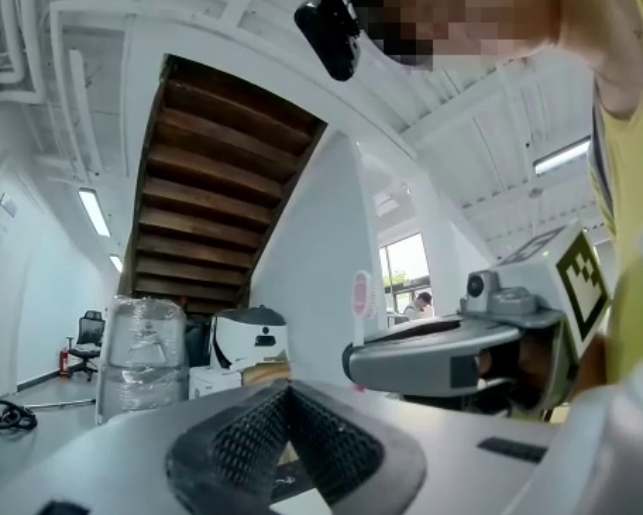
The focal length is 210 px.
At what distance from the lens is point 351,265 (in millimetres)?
1368

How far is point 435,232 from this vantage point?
72.76 inches

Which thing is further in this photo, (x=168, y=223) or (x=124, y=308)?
(x=168, y=223)

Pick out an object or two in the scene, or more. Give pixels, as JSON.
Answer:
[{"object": "toothbrush", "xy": [361, 299]}]

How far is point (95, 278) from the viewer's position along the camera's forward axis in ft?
9.553

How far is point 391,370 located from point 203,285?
8.432 feet

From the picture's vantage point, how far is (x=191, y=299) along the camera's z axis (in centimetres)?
215.7

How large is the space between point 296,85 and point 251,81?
0.293 metres

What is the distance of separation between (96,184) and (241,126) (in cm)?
217.6

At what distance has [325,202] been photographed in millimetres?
1702

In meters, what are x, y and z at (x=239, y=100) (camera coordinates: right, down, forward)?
(-0.555, -1.154, 1.283)

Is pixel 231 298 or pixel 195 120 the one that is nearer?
pixel 195 120

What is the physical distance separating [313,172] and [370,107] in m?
0.756

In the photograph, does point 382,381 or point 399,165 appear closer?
point 382,381

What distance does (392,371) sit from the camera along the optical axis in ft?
0.346

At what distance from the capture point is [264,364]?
1.122m

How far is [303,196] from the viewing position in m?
1.964

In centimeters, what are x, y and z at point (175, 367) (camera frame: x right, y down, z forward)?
(-88.7, 68.4, 102.1)
